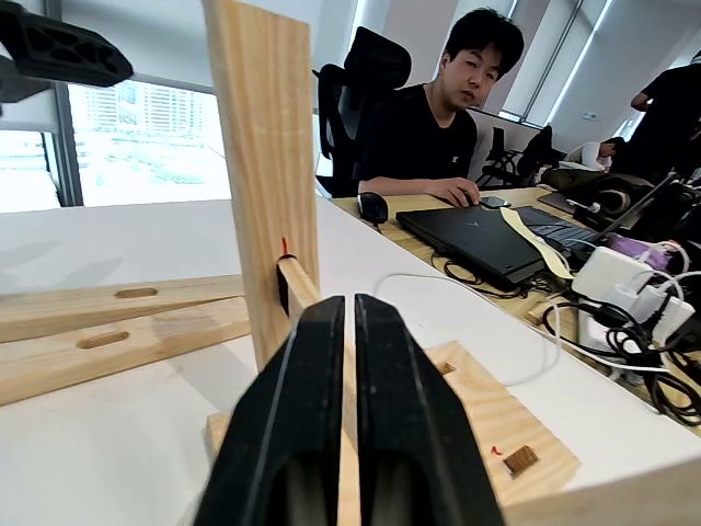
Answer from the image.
Query: How far away does the leg at (257, 164) sit from the point where this was shot? A rough figure will do.
Result: 137 millimeters.
Query: How far away does the crossbar at (295, 285) sit from the point where this was shot? A rough figure will do.
Result: 137 millimeters.
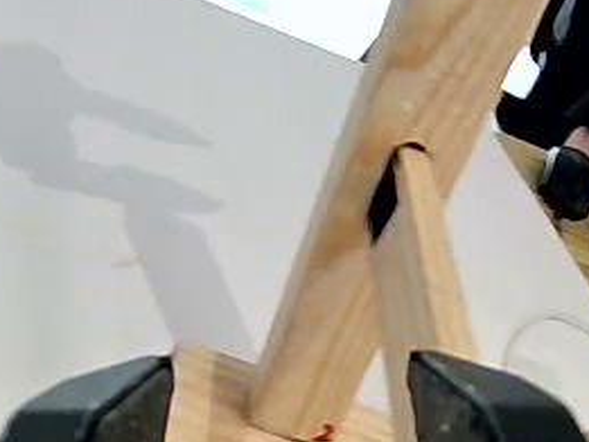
Query: How far away does the surface at (141, 242) sit from the point where this was shot? A rough figure will do.
Result: 334 millimeters.
Query: How far away does the surface at (447, 89) sit from the point where this was shot? A rough figure will do.
Result: 193 millimeters.
